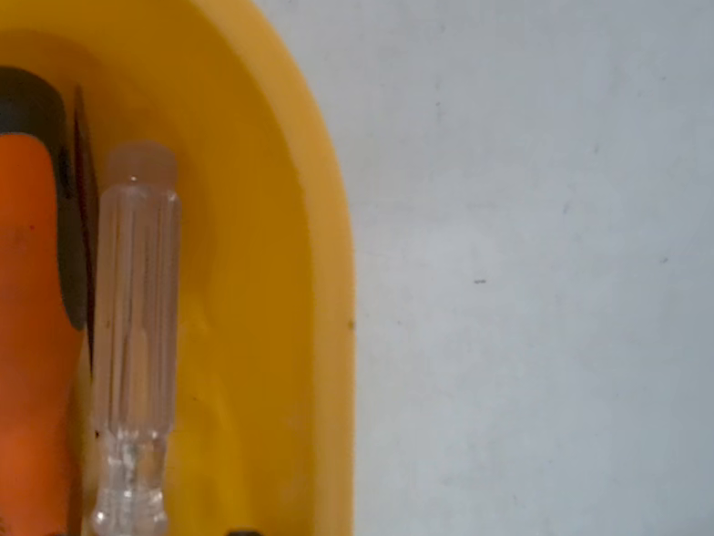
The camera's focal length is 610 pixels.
(1) Tell me the distance between the camera and pixel 494,36. Use centimetres.
Solution: 16.1
(2) Which is the more faraway one, pixel 535,445 or pixel 287,276?
Solution: pixel 535,445
(3) What is the distance between the camera and pixel 30,437, in centimetres?
Solution: 10.9
